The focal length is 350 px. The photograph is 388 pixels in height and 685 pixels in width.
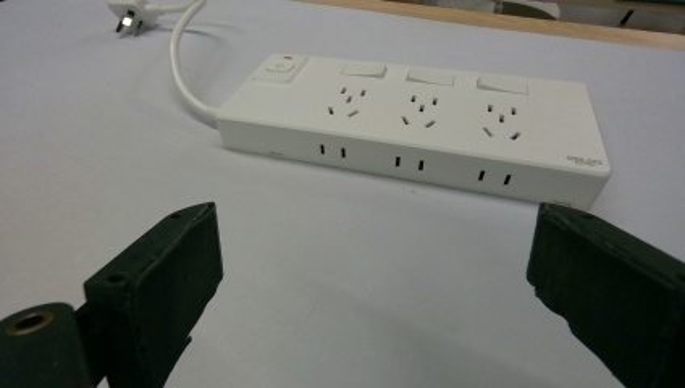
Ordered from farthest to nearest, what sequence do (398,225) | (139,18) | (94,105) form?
1. (139,18)
2. (94,105)
3. (398,225)

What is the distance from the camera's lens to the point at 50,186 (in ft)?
0.685

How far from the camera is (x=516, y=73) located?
0.901 feet

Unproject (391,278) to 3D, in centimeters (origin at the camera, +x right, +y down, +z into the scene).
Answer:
(2.2, 3.8, 15.5)

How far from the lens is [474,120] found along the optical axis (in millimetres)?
193

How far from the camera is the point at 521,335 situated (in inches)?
5.36

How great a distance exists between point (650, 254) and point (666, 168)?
179 mm

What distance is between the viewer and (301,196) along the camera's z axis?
193mm

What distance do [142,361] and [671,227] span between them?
0.221 metres

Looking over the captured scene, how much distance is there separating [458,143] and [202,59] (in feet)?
0.830

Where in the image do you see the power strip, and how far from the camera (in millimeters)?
(412, 122), 195 millimeters

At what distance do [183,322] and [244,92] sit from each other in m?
0.182

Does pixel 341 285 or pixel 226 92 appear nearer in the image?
pixel 341 285

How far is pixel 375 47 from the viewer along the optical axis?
0.317 metres

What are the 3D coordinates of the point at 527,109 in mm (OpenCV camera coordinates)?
(106, -48, 199)

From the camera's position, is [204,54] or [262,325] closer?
[262,325]

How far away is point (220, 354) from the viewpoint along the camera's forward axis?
0.449ft

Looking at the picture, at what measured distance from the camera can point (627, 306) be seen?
0.067 metres
